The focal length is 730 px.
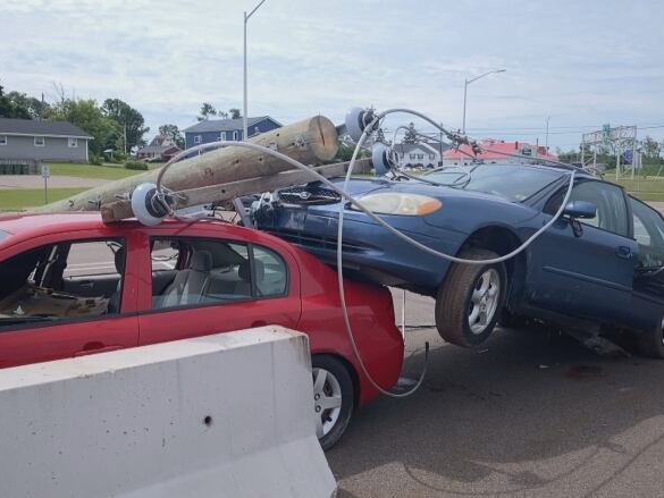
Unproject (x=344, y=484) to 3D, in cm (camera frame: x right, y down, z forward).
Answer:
(7, 130, 402)

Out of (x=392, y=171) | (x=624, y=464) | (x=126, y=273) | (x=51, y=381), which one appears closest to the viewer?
(x=51, y=381)

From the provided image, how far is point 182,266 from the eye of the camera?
14.4ft

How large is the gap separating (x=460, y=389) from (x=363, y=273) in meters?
1.59

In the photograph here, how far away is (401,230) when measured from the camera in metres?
4.77

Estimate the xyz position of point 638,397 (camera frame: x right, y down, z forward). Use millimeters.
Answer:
(2408, 1170, 5864)

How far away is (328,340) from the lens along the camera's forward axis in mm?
4372

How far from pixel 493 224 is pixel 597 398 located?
173cm

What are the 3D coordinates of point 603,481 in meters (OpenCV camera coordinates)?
(1.54, 1.32, 4.22)

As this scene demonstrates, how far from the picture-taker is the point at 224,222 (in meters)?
4.44

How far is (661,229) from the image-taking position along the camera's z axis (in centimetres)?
741

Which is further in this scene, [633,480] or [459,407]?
[459,407]

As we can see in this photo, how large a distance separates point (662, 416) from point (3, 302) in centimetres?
454

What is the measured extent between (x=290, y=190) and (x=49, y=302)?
6.44 ft

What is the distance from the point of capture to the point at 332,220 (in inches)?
194

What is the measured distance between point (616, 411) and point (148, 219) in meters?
3.76

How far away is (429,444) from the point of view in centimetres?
466

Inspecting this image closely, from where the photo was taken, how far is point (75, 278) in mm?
4794

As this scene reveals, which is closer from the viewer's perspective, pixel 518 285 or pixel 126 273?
pixel 126 273

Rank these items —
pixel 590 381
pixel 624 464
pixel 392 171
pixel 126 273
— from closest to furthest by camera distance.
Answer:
1. pixel 126 273
2. pixel 624 464
3. pixel 392 171
4. pixel 590 381

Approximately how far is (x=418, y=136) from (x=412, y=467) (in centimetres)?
240

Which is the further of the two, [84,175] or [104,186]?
[84,175]

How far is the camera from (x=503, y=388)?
598 cm
